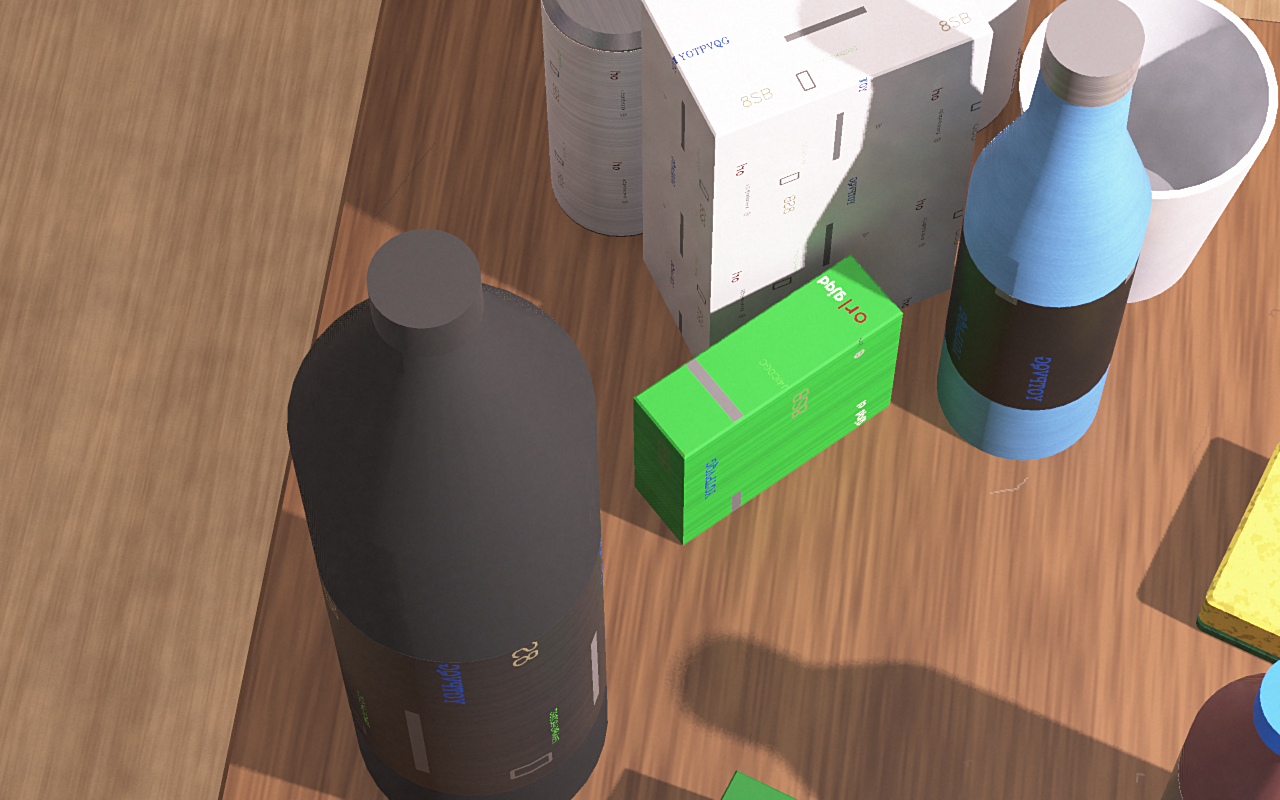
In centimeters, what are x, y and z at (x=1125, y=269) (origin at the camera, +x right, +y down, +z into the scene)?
(16.0, -4.3, 104.6)

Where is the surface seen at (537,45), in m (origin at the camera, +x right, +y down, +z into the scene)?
(-0.040, -0.138, 1.235)

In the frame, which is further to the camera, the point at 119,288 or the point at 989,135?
the point at 119,288

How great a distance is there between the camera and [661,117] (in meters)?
1.07

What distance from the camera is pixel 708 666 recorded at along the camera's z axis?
3.660 ft

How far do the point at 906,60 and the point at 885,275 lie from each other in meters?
0.14

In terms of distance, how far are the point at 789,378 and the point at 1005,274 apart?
8.9cm

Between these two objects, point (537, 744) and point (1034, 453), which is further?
point (1034, 453)

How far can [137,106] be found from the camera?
2.14 meters

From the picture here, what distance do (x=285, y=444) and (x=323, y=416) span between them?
3.785ft

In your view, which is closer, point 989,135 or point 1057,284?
point 1057,284

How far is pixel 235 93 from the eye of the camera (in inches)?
84.43

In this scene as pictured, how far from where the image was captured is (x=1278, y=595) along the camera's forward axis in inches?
43.25

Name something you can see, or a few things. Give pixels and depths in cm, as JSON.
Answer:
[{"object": "box", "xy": [765, 399], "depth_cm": 108.3}]

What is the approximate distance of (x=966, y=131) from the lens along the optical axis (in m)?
1.08

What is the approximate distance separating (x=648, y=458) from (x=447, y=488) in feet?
0.82

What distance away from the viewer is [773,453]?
3.685 ft

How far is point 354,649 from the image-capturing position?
0.98 meters
